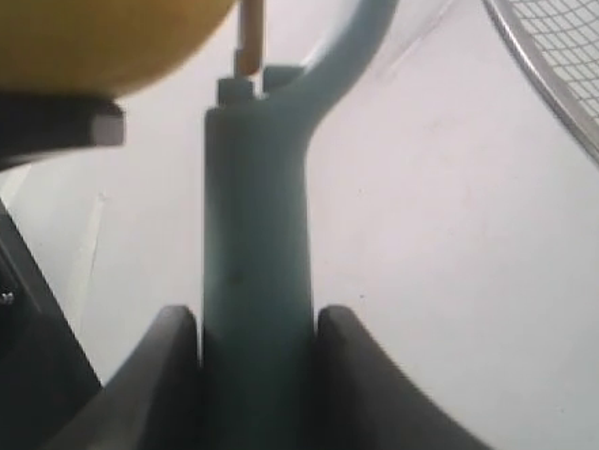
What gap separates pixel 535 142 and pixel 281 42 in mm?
140

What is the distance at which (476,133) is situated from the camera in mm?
266

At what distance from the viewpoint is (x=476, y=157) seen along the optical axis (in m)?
0.265

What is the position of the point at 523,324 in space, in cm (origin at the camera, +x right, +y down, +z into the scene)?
(7.8, 3.4, 24.6)

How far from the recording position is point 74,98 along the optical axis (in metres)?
0.090

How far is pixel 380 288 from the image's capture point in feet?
0.922

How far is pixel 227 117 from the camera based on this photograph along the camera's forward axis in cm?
10.5

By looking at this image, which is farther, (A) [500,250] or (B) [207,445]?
(A) [500,250]

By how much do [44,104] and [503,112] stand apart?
0.681 feet

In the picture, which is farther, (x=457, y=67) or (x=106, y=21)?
(x=457, y=67)

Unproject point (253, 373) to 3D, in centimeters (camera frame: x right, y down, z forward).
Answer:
(-0.7, 2.2, 10.1)

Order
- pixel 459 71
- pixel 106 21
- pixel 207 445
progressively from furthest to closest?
1. pixel 459 71
2. pixel 207 445
3. pixel 106 21

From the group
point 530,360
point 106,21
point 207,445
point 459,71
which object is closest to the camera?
point 106,21

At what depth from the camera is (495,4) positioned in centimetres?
19.6

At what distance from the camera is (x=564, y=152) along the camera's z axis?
246 mm

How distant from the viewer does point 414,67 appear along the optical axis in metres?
0.287

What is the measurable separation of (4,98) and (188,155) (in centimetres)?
27.9

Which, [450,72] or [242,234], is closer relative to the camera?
[242,234]

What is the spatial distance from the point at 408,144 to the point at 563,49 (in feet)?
0.222

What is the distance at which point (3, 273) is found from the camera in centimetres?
42.7

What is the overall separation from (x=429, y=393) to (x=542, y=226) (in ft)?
0.245

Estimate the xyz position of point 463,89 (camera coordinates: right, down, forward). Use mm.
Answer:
(66, -55, 272)

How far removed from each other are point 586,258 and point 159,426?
7.47 inches
